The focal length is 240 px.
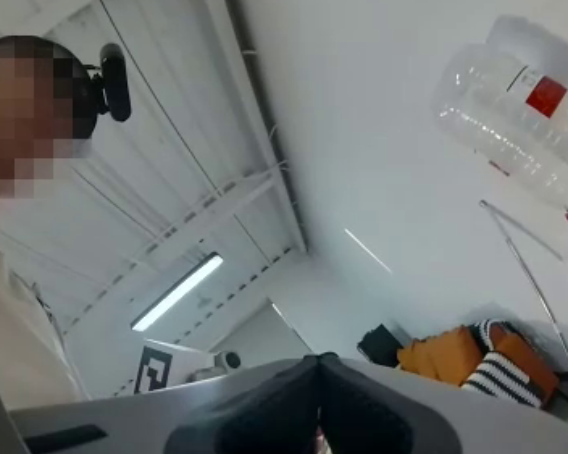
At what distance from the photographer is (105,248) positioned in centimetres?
197.9

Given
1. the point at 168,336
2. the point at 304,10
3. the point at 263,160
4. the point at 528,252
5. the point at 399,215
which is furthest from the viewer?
the point at 168,336

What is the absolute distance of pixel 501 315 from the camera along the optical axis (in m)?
0.959

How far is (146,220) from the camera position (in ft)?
6.875

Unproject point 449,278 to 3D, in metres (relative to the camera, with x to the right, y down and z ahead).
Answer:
(0.973, 0.304, 1.224)

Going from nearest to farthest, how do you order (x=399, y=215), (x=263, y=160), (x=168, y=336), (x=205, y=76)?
(x=399, y=215) → (x=205, y=76) → (x=263, y=160) → (x=168, y=336)

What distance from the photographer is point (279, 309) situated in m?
3.708

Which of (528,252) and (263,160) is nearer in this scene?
(528,252)

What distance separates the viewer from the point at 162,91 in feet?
4.944

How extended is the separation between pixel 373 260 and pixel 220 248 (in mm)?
1821

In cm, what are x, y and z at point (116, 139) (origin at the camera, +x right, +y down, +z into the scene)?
(-116.9, -60.3, 152.2)

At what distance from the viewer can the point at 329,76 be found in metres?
1.071

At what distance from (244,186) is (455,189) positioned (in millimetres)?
1981

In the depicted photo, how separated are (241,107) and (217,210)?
1005mm

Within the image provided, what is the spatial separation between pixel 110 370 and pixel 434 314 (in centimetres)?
446.5

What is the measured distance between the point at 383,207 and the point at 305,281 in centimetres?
257.4

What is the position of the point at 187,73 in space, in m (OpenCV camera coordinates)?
(-0.688, -1.060, 1.528)

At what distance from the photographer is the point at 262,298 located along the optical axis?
3897mm

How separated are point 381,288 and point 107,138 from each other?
2.716 m

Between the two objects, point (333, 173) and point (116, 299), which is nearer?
point (333, 173)

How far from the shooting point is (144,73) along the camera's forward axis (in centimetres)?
135.8

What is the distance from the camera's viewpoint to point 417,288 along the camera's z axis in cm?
167.2

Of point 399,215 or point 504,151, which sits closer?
point 504,151
